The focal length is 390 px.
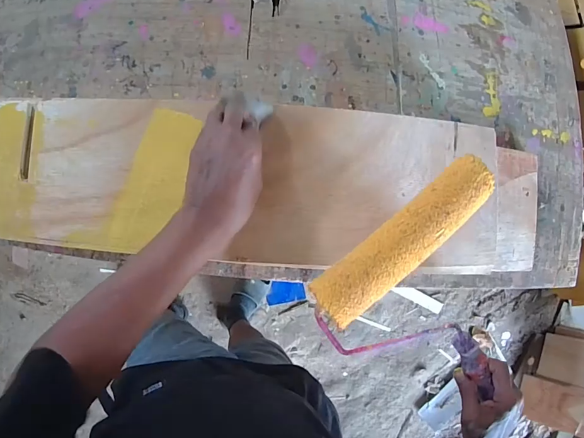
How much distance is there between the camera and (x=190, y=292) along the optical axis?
4.488 ft

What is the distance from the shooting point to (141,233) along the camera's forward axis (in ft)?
1.462

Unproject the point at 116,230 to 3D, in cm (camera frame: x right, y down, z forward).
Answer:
(-21.4, 1.6, 44.3)

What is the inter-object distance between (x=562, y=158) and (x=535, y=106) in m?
0.116

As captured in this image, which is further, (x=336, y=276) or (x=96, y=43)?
(x=96, y=43)

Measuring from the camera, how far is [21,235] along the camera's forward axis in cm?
42.7

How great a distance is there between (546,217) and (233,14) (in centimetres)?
66.3

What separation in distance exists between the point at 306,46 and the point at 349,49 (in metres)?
0.071

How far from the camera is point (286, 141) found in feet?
1.562

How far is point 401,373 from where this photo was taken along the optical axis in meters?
1.440

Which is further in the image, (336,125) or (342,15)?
(342,15)

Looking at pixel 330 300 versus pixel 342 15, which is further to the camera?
pixel 342 15

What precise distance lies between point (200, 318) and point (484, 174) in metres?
1.193

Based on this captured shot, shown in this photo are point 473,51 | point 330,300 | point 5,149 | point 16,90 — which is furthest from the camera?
point 473,51

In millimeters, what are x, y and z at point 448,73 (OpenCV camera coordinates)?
(277, -240, 594)

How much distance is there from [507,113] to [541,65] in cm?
16.6

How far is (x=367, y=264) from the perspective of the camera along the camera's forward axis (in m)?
0.379

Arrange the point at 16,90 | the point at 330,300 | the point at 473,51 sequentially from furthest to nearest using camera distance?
1. the point at 473,51
2. the point at 16,90
3. the point at 330,300

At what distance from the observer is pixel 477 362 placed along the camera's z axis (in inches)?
16.56

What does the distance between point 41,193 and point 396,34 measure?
23.62 inches

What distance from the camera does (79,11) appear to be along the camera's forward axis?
514 millimetres

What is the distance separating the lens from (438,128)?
502mm

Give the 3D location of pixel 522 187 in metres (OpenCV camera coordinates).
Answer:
(0.398, -0.046, 0.578)
